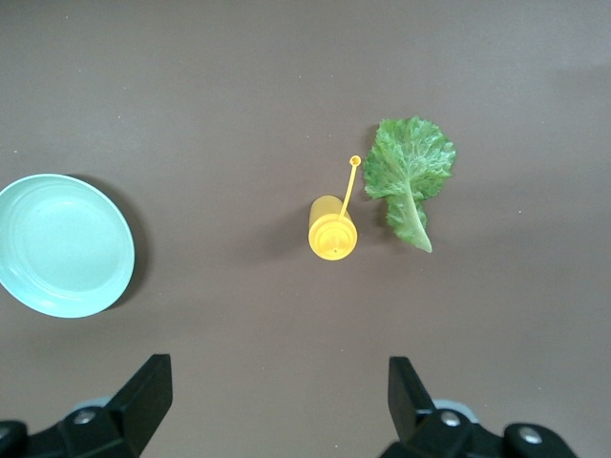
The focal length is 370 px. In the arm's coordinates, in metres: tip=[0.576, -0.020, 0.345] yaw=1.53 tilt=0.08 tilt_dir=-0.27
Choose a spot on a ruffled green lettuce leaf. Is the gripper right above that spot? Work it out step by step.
Ruffled green lettuce leaf: pixel (410, 176)
Where the gripper would land: (301, 226)
Gap right in the image: about 0.139 m
Gap up in the image: about 0.068 m
Image right, in the arm's axes = (cos(yaw), sin(yaw)) = (cos(1.53), sin(1.53)) = (0.041, 0.999)
Image up, in the arm's axes = (-sin(yaw), cos(yaw)) = (-0.999, 0.041)
Move = gap right * image right + gap up * image up = 0.139 * (0.041, 0.999) + 0.068 * (-0.999, 0.041) = (-0.062, 0.142) m
New position = tip + move = (0.576, -0.020) + (-0.062, 0.142) = (0.514, 0.122) m
Length of the move = sqrt((-0.062)^2 + 0.142^2) = 0.155 m
Lined up (within 0.02 m)? 0.155 >= 0.02, so no
